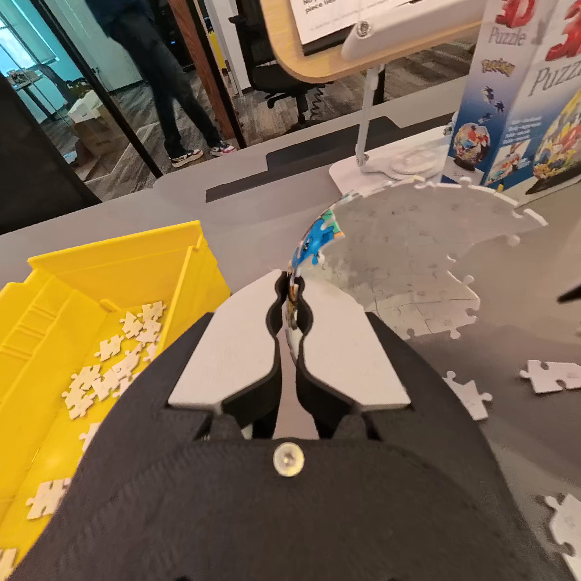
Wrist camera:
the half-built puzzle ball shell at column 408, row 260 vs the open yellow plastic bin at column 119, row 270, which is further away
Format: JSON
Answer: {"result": "open yellow plastic bin"}
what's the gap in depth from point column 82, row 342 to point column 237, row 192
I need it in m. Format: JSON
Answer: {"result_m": 0.152}
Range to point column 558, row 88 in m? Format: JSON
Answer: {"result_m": 0.186}
